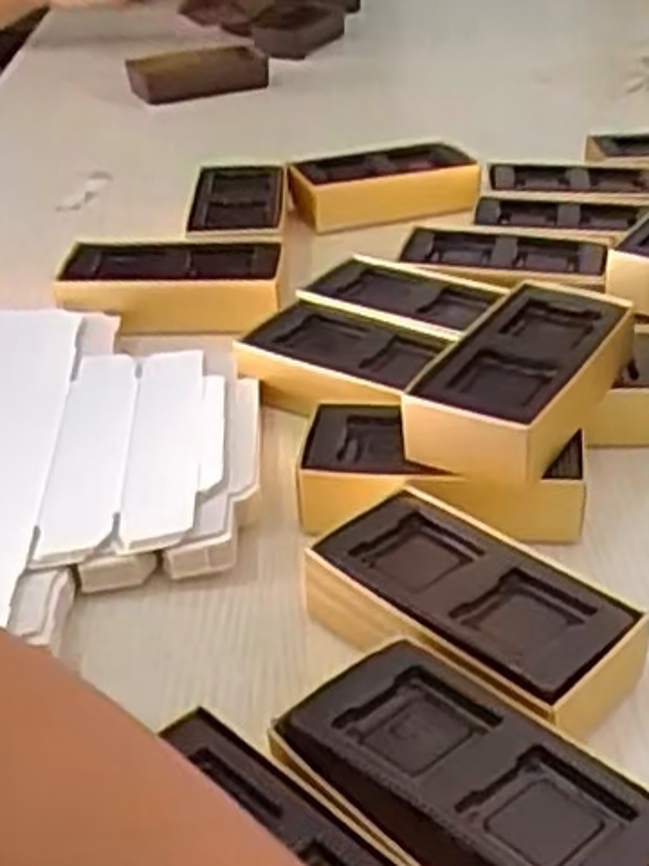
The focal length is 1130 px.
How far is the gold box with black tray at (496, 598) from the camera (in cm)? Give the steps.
Opposite edges: (321, 536), (632, 691)
Physical span ≈ 12.0 cm
Span in the image = √((632 − 321)² + (691 − 536)²) = 347 px
Depth = focal length × physical span ÷ span in the image = 1130 × 12.0 ÷ 347 = 39.1 cm
